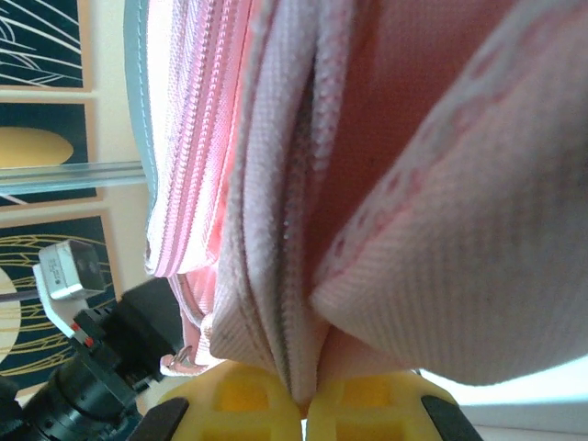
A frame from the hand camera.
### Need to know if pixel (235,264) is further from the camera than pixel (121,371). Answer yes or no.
no

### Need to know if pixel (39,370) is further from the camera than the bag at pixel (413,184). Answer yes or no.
yes

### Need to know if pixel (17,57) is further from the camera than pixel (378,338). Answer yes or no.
yes

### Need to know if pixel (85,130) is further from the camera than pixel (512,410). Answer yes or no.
yes

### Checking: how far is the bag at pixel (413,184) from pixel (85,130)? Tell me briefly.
About 74.9 cm.

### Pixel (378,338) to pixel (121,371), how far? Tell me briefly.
Just about 23.6 cm.

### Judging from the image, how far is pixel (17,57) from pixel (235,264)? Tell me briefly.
About 58.4 cm.

